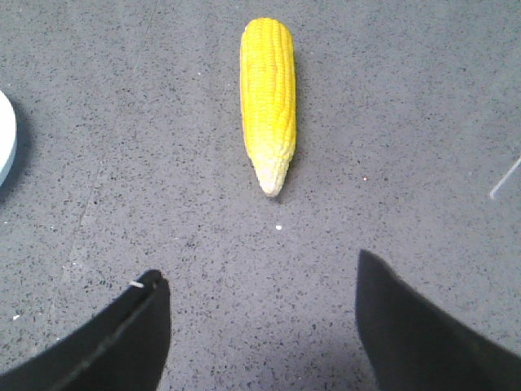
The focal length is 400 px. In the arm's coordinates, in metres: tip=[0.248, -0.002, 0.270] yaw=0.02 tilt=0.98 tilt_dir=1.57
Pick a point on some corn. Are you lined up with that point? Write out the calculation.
Corn: at (269, 98)
Going straight down, the gripper lands at: (262, 390)
Gap right in the image ≈ 0.009 m
Gap up in the image ≈ 0.204 m
Image right, in the arm's axes = (cos(yaw), sin(yaw)) = (cos(0.02), sin(0.02)) = (1.000, 0.020)
Image up, in the arm's axes = (-sin(yaw), cos(yaw)) = (-0.020, 1.000)
Move = gap right × image right + gap up × image up = 0.009 × (1.000, 0.020) + 0.204 × (-0.020, 1.000) = (0.005, 0.204) m
New position = tip + move = (0.248, -0.002) + (0.005, 0.204) = (0.253, 0.202) m
Length of the move = √(0.005² + 0.204²) = 0.204 m
Lined up (within 0.02 m)? 0.204 ≥ 0.02, so no
